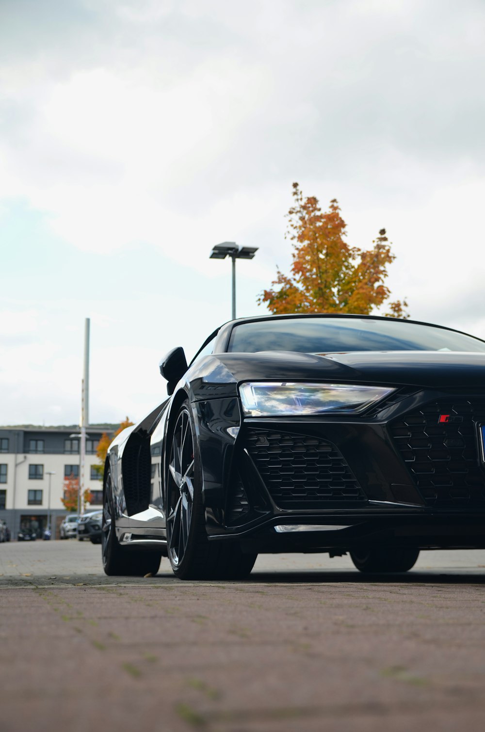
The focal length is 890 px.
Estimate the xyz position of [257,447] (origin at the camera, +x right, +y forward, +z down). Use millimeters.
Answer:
(69, 3980, 367)

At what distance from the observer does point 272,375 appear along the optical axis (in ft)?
13.4

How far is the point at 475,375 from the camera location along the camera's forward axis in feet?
13.2

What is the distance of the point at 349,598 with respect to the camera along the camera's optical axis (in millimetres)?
3232

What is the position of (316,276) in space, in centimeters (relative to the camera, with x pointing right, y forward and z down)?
(146, 1752, -178)

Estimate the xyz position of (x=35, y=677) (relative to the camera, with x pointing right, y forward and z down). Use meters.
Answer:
(-0.38, 1.61, 0.56)

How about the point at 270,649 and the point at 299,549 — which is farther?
the point at 299,549

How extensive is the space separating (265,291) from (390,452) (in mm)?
14079

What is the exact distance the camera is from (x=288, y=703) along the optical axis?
136 cm

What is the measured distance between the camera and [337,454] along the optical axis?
389cm

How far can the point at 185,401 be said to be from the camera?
4.67 meters

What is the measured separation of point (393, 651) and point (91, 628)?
829mm

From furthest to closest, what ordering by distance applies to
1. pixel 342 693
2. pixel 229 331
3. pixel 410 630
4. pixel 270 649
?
pixel 229 331 > pixel 410 630 > pixel 270 649 > pixel 342 693

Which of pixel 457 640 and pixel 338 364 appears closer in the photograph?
pixel 457 640

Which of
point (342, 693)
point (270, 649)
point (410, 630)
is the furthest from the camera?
point (410, 630)

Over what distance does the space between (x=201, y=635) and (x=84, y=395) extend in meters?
37.4

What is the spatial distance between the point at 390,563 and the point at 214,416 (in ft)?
11.2

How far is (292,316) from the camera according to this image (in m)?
5.51

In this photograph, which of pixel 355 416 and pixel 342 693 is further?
pixel 355 416

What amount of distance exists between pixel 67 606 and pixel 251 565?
1730 millimetres

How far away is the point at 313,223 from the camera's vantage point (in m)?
18.0

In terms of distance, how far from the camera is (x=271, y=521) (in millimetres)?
3898

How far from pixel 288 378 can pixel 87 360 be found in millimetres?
35978
